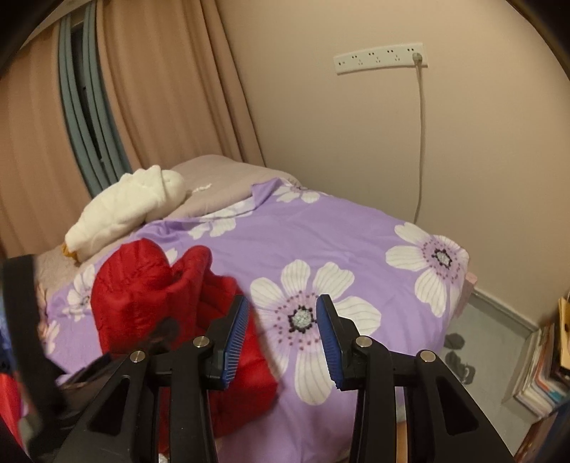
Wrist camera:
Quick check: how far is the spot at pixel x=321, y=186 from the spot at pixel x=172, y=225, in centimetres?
82cm or so.

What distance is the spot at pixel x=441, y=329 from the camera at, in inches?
Depth: 10in.

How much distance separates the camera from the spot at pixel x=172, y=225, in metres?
I'd say 0.64m.

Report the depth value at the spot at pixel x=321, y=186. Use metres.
Roughly 1.18m.

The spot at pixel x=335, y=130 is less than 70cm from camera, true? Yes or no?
No

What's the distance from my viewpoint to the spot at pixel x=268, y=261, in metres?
About 0.46m.

